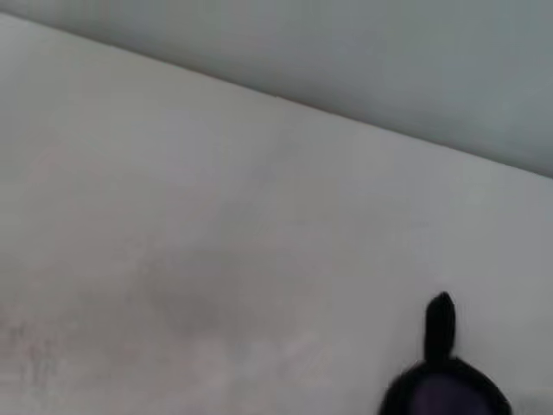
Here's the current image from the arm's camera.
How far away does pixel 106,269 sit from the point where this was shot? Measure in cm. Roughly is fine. 34 cm
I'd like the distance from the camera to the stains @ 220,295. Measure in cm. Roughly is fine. 33 cm
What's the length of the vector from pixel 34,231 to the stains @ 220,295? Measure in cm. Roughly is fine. 15 cm
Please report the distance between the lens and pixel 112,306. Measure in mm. 328 mm
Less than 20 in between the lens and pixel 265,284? yes
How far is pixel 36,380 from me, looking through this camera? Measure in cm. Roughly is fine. 30 cm
